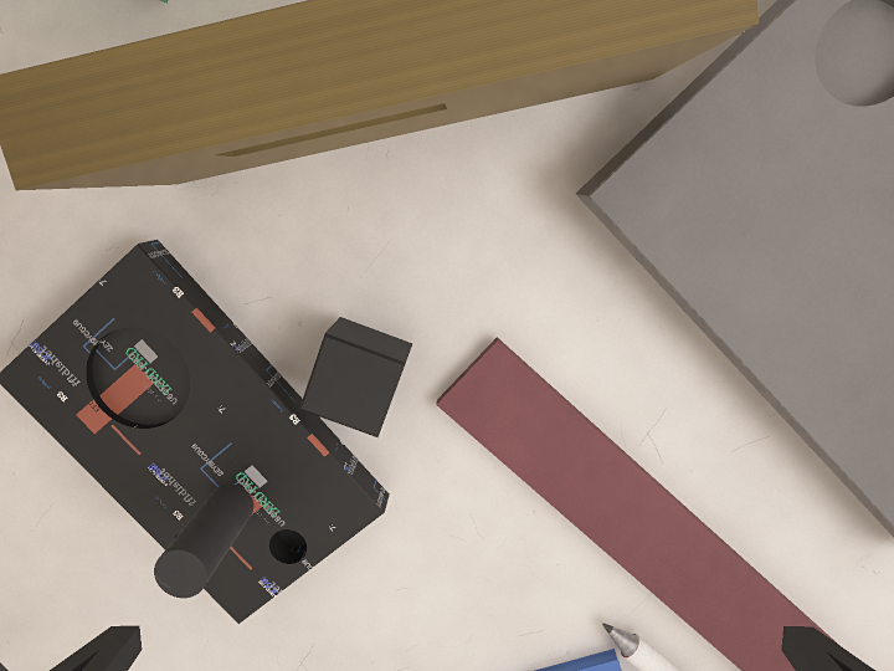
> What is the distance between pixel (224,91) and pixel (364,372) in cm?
10.2
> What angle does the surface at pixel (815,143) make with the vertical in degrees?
90
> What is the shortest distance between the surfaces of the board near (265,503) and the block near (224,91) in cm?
2.1
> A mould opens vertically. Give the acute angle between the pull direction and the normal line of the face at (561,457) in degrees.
0
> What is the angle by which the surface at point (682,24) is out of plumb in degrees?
90
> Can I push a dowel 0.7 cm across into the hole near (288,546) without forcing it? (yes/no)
yes
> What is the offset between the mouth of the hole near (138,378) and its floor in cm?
0.4
